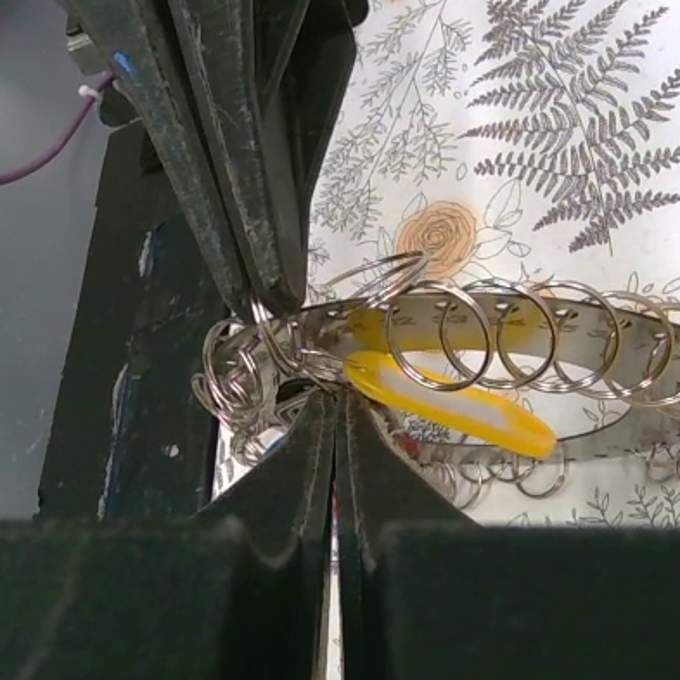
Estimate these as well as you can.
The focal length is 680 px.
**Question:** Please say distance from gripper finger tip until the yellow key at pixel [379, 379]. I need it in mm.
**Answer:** 13 millimetres

